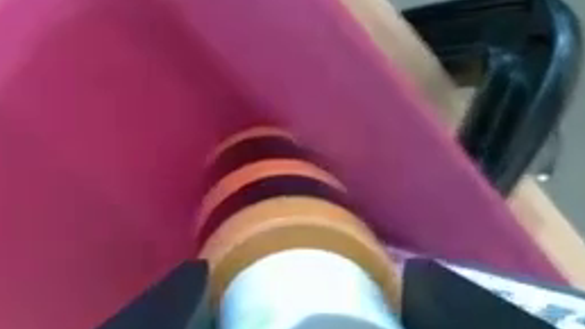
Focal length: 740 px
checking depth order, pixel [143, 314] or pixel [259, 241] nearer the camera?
pixel [143, 314]
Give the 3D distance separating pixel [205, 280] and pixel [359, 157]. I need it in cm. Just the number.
6.9
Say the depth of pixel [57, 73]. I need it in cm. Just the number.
17.3
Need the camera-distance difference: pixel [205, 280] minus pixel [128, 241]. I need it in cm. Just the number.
-8.4
